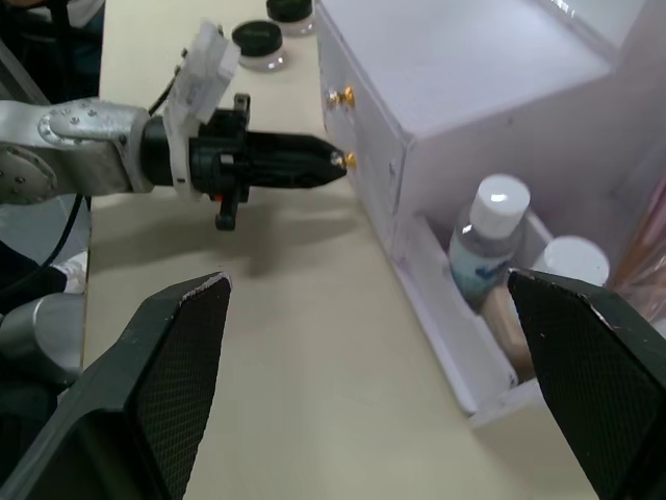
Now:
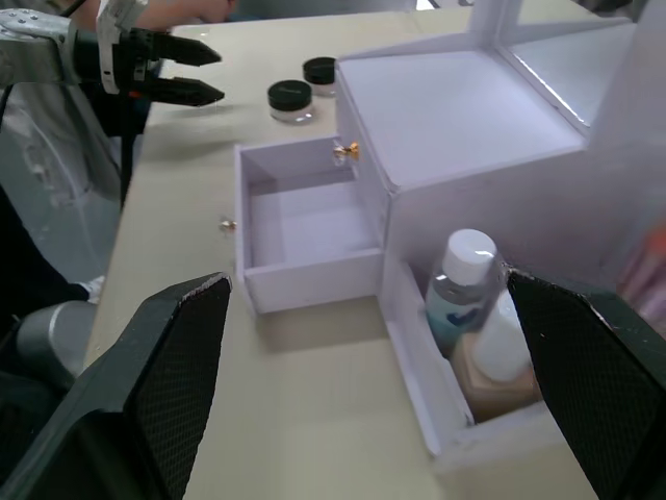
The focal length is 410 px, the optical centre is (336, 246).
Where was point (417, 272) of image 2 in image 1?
[436, 226]
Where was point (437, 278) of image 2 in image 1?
[463, 232]
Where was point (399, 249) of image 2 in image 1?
[413, 203]
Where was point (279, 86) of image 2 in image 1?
[243, 30]
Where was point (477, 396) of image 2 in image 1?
[518, 352]
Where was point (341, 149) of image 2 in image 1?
[335, 96]
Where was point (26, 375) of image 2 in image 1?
[17, 377]
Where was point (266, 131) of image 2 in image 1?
[239, 83]
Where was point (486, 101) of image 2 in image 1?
[492, 26]
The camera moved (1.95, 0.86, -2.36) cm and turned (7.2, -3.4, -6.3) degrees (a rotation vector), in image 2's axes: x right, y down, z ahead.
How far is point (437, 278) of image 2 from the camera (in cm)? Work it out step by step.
Match in image 1: (463, 232)
Lens distortion: small
With the camera's turn undone = (463, 232) rotated by (-7.2, 3.4, 6.3) degrees = (489, 300)
Shift in x = 489 - 437 = 52 px
Pixels from centre = 489 - 336 = 153 px
Depth = (focal length * move right - pixels from centre * move ahead) / shift = (410 * 1.95 - 153 * (-2.36)) / 52 = (799.5 - (-361.08)) / 52 = 1160.58 / 52 = 22.3 cm
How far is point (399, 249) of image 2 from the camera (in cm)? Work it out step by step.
Match in image 1: (413, 203)
Lens distortion: small
With the camera's turn undone = (413, 203) rotated by (-7.2, 3.4, 6.3) degrees = (440, 264)
Shift in x = 440 - 399 = 41 px
Pixels from centre = 440 - 336 = 104 px
Depth = (focal length * move right - pixels from centre * move ahead) / shift = (410 * 1.95 - 104 * (-2.36)) / 41 = (799.5 - (-245.44)) / 41 = 1044.94 / 41 = 25.5 cm
